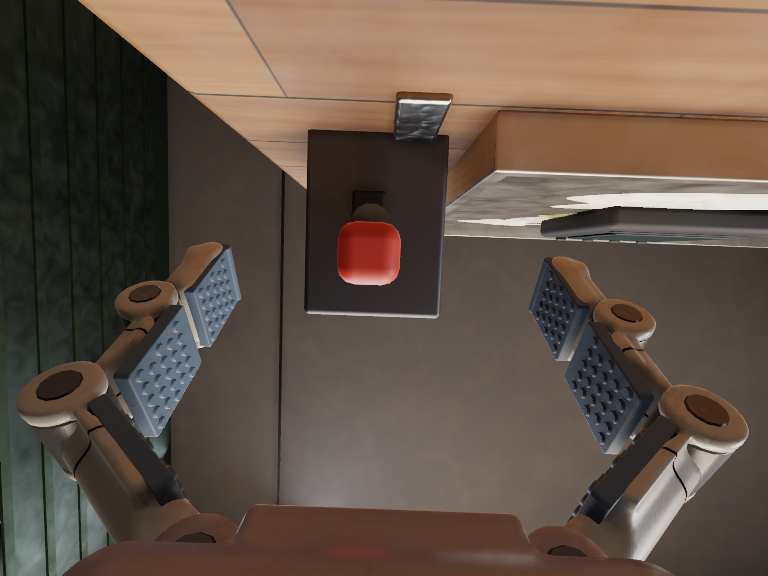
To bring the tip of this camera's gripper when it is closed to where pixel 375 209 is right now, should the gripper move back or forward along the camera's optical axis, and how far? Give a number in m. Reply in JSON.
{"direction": "forward", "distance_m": 0.048}

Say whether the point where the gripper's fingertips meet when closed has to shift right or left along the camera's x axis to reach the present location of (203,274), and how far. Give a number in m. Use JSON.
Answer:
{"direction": "left", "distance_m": 0.055}

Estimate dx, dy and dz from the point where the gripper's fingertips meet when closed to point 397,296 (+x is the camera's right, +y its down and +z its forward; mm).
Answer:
(9, 10, 142)

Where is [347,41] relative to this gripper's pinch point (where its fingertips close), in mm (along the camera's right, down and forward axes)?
(-15, -94, 16)

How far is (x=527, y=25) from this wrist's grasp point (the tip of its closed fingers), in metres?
0.104

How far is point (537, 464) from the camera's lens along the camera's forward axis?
1687 millimetres

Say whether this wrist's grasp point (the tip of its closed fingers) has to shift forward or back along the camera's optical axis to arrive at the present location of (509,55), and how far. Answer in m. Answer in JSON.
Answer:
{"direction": "forward", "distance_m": 0.022}

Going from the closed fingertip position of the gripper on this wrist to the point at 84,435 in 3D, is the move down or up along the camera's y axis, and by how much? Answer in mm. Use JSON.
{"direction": "down", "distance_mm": 33}

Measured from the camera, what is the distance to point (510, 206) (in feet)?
1.898

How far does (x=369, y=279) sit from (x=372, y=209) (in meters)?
0.038

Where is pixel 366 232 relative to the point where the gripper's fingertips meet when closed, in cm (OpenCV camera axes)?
(-0.8, -1.9, 2.7)

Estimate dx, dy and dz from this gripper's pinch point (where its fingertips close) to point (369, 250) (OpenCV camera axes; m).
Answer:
(-0.007, -0.012, 0.027)

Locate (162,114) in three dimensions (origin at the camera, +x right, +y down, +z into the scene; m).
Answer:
(-0.859, -0.673, 1.518)

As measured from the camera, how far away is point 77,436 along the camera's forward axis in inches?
3.03

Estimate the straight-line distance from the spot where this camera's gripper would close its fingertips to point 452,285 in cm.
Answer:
150.3

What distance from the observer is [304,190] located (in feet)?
5.187

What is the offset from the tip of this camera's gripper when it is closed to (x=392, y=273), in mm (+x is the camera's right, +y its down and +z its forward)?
(3, -2, 30)

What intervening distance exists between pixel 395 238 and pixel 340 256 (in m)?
0.025

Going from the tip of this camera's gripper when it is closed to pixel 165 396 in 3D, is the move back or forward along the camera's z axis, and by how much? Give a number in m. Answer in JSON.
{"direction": "back", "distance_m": 0.043}

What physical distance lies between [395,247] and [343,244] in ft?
0.074
